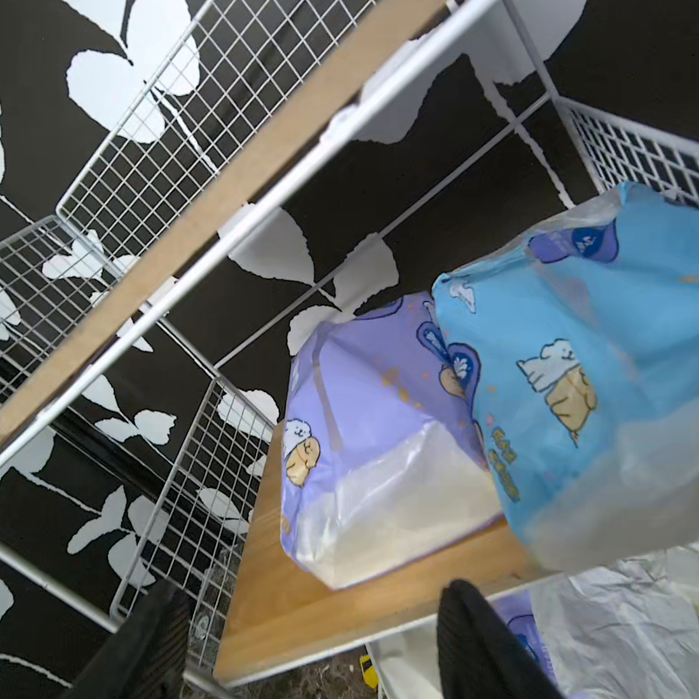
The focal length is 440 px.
> How far are the pincers' tips from the light blue pack at (x=643, y=328) in cm?
12.1
> How far past the fingertips, in the pointing direction, is the lilac pack at (x=388, y=487) in cm?
6.8
> Is the lilac pack at (x=388, y=487) leftward or rightward of the gripper?
right
